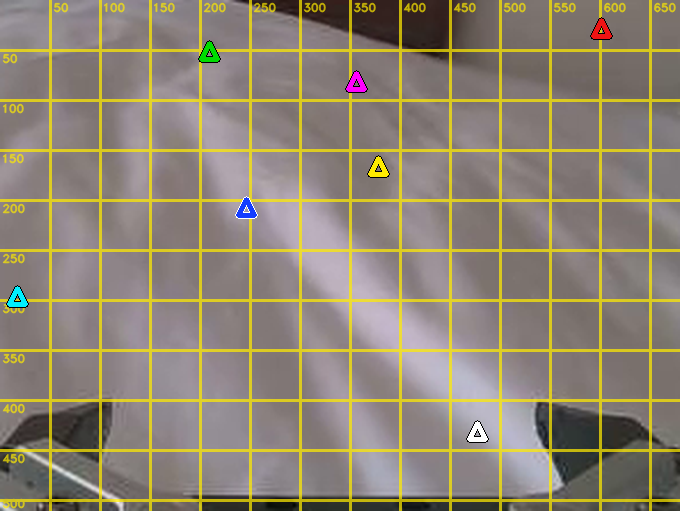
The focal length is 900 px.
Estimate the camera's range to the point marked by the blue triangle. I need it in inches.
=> approximately 23.3in
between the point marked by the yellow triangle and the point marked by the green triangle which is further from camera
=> the point marked by the green triangle
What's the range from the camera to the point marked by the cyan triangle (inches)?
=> approximately 17.0in
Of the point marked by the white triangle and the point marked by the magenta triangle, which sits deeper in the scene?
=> the point marked by the magenta triangle
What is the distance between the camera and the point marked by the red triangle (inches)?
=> approximately 126.0in
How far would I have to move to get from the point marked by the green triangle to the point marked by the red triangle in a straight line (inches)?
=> approximately 97.4in
